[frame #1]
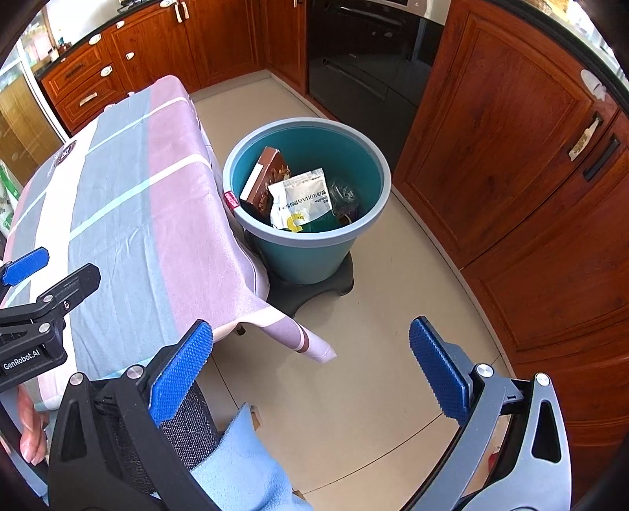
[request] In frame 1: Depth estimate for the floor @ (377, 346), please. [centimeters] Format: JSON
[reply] {"estimate_cm": 62.2}
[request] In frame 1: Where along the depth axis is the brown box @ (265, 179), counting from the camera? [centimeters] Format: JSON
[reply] {"estimate_cm": 35.4}
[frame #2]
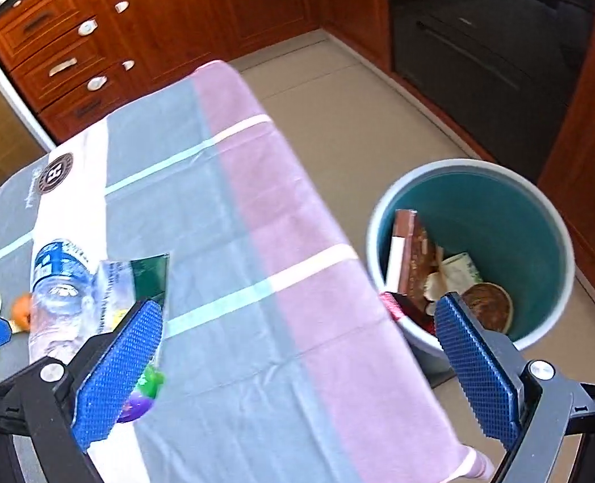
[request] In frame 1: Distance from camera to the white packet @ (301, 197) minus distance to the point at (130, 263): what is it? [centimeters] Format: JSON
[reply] {"estimate_cm": 18.3}
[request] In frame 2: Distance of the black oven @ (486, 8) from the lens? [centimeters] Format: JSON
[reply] {"estimate_cm": 49.5}
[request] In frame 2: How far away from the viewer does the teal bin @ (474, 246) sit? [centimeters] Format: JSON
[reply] {"estimate_cm": 46.0}
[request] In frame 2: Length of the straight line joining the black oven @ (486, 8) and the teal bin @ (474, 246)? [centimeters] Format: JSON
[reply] {"estimate_cm": 47.2}
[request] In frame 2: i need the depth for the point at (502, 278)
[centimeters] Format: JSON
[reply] {"estimate_cm": 44.0}
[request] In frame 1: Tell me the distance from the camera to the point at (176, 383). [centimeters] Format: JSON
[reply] {"estimate_cm": 6.9}
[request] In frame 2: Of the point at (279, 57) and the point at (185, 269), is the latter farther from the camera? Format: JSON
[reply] {"estimate": false}
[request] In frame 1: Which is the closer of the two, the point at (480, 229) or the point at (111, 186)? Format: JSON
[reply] {"estimate": "point at (111, 186)"}
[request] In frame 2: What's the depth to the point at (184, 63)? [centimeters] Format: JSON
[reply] {"estimate_cm": 119.1}
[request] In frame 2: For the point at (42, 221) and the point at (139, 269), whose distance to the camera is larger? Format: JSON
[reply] {"estimate": "point at (42, 221)"}
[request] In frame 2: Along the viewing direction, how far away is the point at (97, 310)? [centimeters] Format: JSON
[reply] {"estimate_cm": 28.4}
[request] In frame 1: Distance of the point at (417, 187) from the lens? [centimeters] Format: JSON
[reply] {"estimate_cm": 65.1}
